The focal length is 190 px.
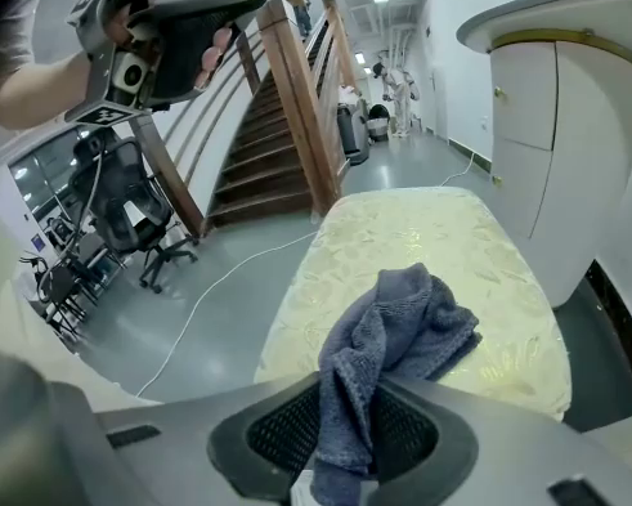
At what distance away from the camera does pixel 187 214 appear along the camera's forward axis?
1698mm

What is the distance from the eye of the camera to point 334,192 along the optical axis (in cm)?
120.1

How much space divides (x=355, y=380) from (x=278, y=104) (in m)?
2.68

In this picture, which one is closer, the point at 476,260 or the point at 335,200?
the point at 476,260

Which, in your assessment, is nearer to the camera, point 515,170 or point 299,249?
point 515,170

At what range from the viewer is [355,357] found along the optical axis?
77 mm

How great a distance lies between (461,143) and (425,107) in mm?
1854

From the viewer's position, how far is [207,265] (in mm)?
1323

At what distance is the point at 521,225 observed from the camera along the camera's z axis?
33.5cm

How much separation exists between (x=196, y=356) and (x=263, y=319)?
35.1cm

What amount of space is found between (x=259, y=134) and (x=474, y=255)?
2442 millimetres

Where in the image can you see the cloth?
[390,335]

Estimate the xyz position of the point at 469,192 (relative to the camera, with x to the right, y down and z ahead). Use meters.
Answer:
(0.239, -0.105, 0.252)

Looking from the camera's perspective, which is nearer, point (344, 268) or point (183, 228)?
point (344, 268)

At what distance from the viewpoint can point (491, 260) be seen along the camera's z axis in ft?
0.45

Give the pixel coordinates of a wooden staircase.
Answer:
[283,90]

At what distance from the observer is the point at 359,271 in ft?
0.59

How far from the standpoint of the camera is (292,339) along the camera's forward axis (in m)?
0.15

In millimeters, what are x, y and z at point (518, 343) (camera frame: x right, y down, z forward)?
(132, 56, 78)
